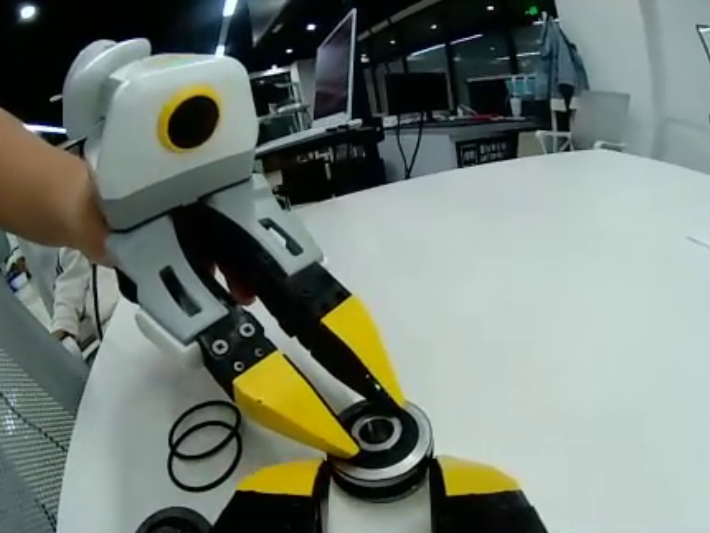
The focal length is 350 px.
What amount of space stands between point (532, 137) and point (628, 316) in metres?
2.146

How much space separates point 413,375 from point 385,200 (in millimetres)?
368

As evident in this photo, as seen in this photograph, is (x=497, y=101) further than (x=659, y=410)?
Yes

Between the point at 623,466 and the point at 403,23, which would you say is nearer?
the point at 623,466

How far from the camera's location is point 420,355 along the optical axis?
186mm

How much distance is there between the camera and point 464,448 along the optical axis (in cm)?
12.5

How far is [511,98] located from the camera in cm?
219.4

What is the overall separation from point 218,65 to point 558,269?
10.33 inches

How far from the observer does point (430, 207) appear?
0.443 meters

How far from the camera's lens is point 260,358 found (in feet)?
0.374

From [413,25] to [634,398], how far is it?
492.2cm

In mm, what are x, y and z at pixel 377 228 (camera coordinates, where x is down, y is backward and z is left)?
(-43, -395, -25)

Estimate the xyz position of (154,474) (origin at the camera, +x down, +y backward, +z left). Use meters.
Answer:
(0.101, -0.131, 0.102)

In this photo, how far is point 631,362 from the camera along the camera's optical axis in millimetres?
140

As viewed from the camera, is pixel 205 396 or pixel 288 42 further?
pixel 288 42

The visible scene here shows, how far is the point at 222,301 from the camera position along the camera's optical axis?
12.5cm

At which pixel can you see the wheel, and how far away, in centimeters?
(382,438), 11.9 centimeters

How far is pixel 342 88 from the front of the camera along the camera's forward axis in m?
0.656
